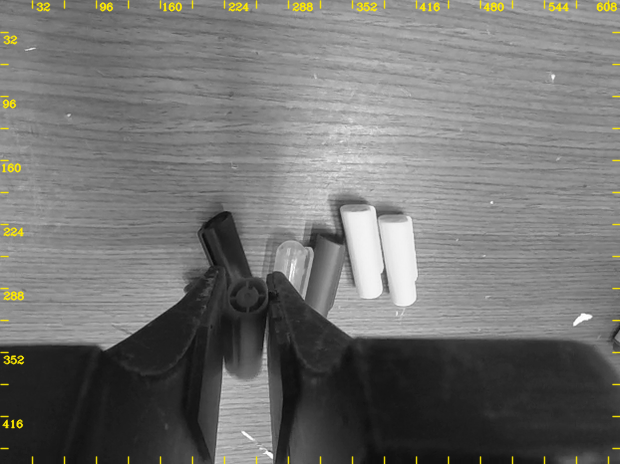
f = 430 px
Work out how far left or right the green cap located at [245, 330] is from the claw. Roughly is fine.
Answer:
1 mm right
